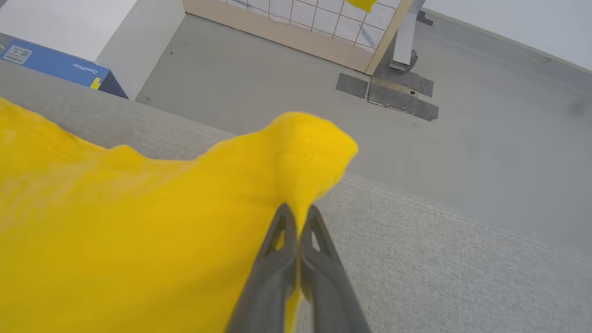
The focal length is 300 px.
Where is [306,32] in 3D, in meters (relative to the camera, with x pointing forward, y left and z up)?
(0.682, -0.024, 0.298)

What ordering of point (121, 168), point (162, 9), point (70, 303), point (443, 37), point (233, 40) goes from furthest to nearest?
point (443, 37), point (233, 40), point (162, 9), point (121, 168), point (70, 303)

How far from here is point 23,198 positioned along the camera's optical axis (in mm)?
188

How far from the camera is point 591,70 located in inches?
30.39

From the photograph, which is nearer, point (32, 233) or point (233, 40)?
point (32, 233)

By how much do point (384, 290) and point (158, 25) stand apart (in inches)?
26.93

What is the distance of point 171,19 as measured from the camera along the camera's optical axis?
0.69m

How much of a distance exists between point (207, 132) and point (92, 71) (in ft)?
1.15

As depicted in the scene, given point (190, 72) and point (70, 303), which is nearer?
point (70, 303)

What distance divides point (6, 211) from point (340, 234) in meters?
0.23

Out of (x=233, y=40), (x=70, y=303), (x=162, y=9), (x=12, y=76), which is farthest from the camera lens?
(x=233, y=40)

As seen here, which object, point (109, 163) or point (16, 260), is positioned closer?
point (16, 260)

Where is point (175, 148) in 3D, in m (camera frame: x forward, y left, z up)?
(0.244, 0.099, 0.015)

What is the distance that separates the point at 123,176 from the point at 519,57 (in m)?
1.01

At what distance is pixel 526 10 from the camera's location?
2.281 feet

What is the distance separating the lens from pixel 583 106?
80.9 centimetres

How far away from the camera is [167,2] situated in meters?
0.64

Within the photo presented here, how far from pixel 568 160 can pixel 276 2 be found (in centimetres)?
78.4

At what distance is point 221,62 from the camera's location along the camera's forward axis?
0.70 metres

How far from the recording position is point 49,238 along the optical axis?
0.18m

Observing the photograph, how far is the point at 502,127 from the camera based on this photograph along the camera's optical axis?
29.21 inches

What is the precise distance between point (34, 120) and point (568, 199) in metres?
0.96

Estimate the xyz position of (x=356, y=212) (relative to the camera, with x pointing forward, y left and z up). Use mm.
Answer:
(233, -47, -36)
